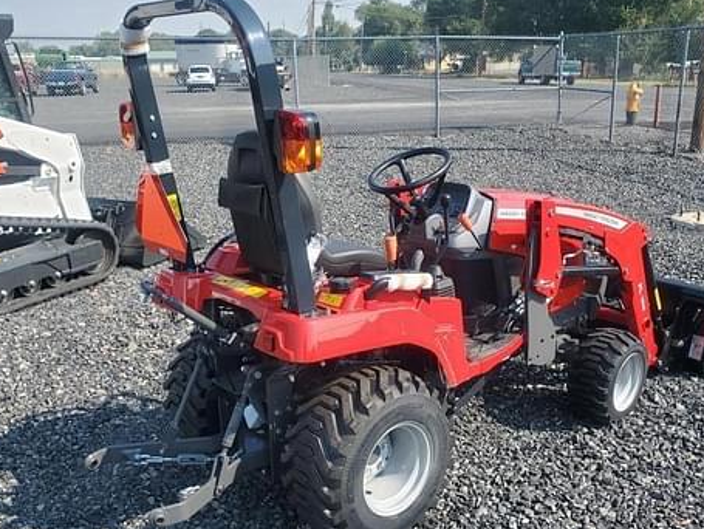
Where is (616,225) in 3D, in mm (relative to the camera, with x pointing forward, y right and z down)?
(4112, 1427, -212)

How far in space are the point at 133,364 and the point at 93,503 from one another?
1593 millimetres

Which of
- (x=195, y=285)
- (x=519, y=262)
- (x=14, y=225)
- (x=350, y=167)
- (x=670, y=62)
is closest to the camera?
(x=195, y=285)

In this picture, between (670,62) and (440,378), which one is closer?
(440,378)

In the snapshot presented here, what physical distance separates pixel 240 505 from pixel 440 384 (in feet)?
3.38

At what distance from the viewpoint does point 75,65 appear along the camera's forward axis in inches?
829

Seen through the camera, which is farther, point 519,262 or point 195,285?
point 519,262

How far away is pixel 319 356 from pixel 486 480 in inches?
50.2

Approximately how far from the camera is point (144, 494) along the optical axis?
345cm

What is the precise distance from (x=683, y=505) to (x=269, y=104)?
2.43 metres

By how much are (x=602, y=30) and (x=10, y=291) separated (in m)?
49.1

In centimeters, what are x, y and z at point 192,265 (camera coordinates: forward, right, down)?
(351, -72, 0)

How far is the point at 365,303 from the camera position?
3031mm

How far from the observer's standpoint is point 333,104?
24528mm

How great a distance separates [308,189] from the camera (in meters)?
3.05

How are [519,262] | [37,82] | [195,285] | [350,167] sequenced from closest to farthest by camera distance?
[195,285] < [519,262] < [350,167] < [37,82]

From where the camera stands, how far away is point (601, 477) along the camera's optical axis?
138 inches

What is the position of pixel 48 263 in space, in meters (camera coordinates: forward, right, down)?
(6.39, -2.49, 0.00)

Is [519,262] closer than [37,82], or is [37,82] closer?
[519,262]

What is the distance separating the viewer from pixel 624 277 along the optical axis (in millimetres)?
4157

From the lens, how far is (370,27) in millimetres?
77808

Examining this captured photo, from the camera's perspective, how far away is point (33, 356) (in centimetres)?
508

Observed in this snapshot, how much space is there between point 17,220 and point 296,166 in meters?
4.50
